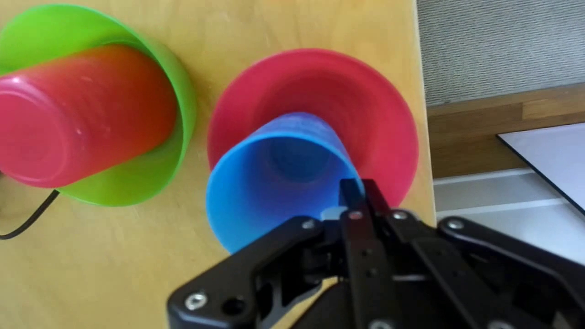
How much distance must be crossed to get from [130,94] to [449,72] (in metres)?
0.935

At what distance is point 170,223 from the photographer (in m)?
0.273

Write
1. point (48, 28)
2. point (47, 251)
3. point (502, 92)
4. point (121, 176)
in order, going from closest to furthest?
point (48, 28) → point (121, 176) → point (47, 251) → point (502, 92)

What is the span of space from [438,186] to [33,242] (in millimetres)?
981

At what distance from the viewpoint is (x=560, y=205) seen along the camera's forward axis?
2.657 feet

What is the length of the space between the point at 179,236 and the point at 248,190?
0.116 metres

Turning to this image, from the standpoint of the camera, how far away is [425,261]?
3.68 inches

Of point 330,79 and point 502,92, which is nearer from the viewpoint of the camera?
point 330,79

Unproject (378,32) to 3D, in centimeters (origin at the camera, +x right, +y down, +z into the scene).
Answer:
(5.1, -8.1, 20.4)

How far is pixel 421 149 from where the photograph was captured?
23.0 centimetres

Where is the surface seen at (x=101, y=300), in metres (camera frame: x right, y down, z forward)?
(-0.180, 0.126, 0.314)

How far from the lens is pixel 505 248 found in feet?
0.347

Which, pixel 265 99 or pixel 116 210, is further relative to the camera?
pixel 116 210

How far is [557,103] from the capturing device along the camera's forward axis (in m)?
0.933

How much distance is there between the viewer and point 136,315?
316mm

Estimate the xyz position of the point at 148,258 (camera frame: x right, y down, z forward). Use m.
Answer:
(-0.126, 0.080, 0.289)

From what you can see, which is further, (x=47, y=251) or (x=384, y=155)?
(x=47, y=251)

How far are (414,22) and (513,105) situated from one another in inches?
36.57

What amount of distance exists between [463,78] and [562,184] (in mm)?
367

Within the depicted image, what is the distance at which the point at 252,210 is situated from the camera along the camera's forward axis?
19.0cm

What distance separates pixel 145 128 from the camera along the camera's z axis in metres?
0.201

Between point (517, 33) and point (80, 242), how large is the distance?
105.2cm

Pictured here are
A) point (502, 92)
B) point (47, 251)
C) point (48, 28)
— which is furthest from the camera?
point (502, 92)
